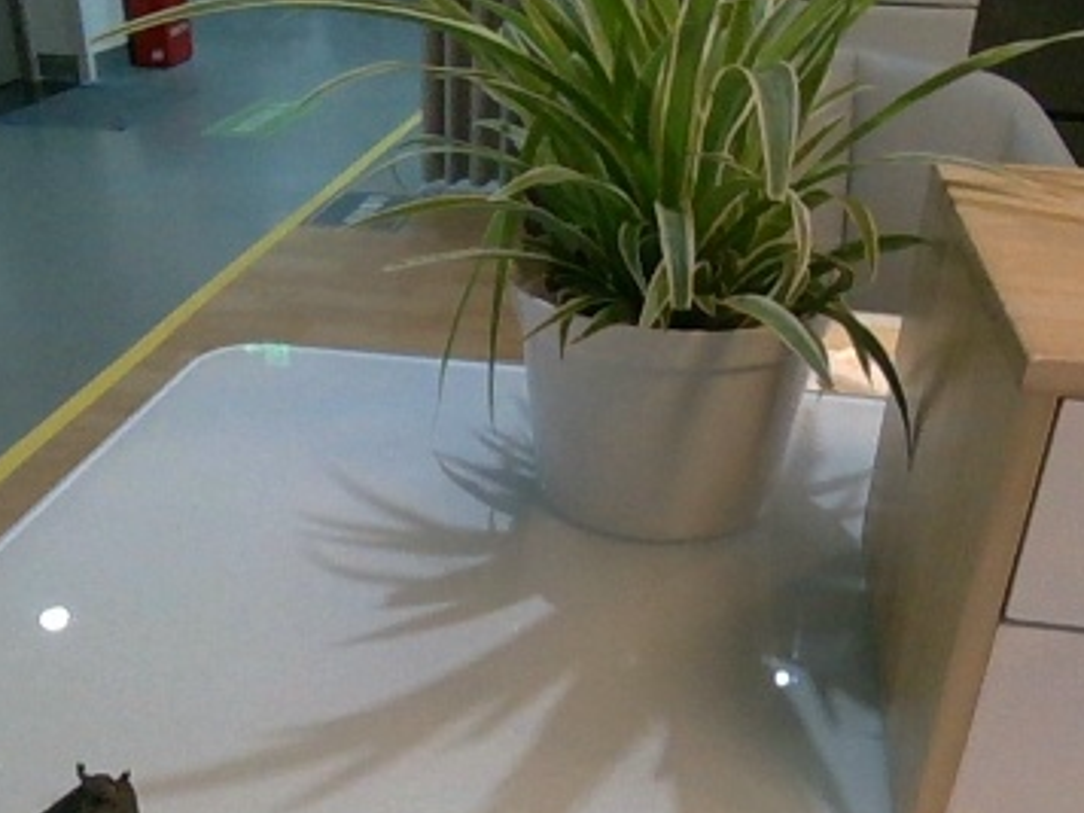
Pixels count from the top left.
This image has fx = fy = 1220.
How much is the width of the white pot? About 14.0 cm
Identify the one closer to the camera: the striped-leaf plant or the white pot. The striped-leaf plant
